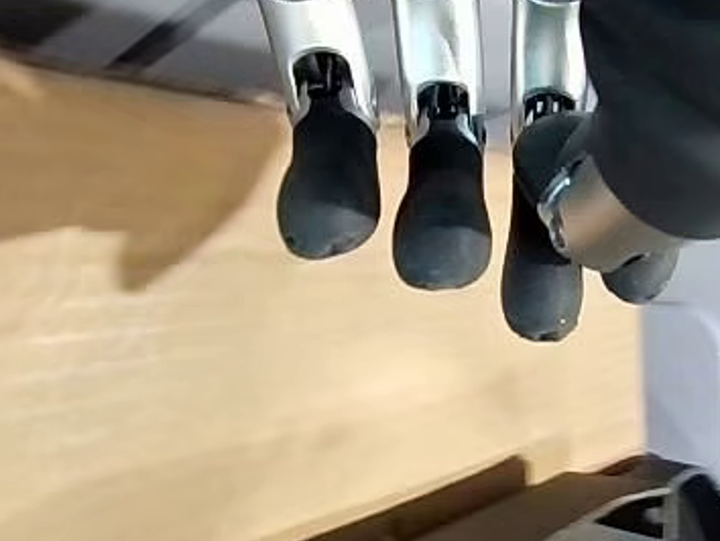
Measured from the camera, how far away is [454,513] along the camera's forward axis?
0.210 meters

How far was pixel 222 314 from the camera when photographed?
16.0cm

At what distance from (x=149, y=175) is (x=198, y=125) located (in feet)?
0.054

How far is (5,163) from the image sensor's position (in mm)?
133

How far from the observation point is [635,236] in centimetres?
8.5

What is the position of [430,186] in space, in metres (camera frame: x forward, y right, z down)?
(0.125, 0.014, -0.017)

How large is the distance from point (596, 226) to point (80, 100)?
107 mm

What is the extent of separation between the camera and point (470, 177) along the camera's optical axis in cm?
12.7

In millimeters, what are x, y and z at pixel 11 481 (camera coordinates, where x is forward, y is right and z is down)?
(136, -63, 39)

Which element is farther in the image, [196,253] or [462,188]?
[196,253]

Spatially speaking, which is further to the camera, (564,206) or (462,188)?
(462,188)

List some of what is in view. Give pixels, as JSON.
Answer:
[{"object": "flat cardboard", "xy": [129, 383]}]

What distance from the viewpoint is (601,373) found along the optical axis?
0.869 ft

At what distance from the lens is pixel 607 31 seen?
60mm

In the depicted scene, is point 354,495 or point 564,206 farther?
point 354,495

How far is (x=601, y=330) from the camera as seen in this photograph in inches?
10.41

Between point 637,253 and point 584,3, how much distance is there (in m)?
0.046

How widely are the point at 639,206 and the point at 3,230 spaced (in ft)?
0.378
